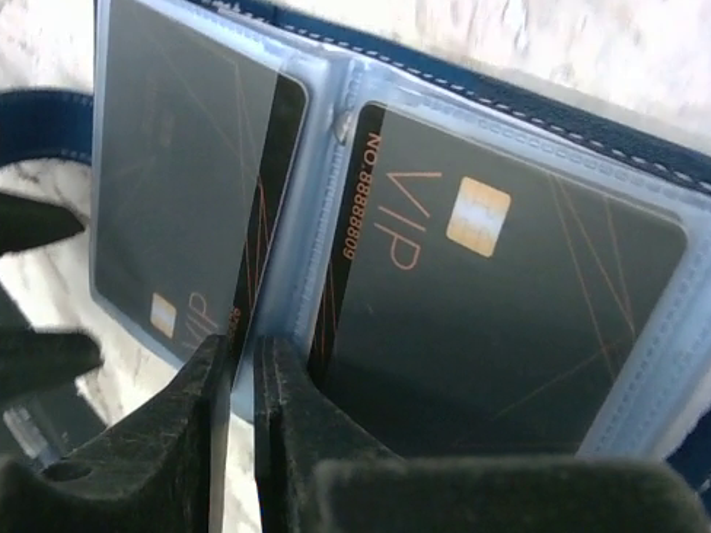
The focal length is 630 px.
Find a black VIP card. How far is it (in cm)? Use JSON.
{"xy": [503, 268], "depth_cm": 9.7}
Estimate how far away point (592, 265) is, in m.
0.088
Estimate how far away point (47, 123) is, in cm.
16.4
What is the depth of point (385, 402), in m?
0.120
